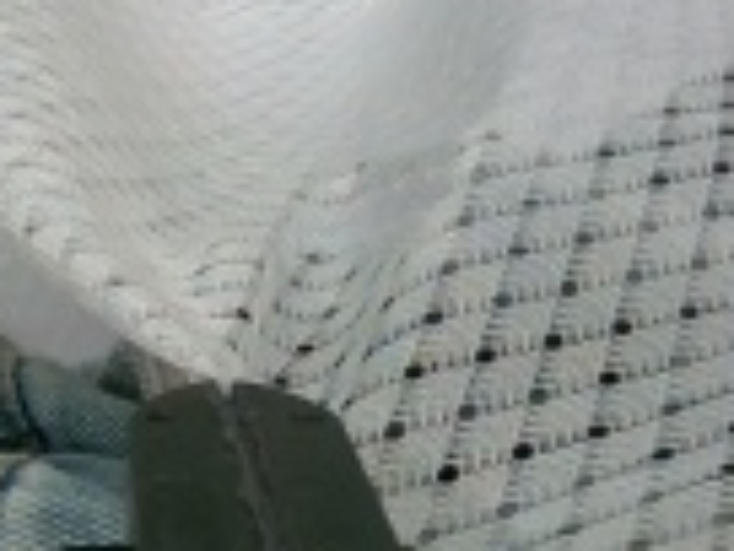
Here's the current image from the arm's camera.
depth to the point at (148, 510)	8.6 centimetres.
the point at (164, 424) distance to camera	10.5 centimetres.
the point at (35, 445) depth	12.8 centimetres.
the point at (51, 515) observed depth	10.8 centimetres.
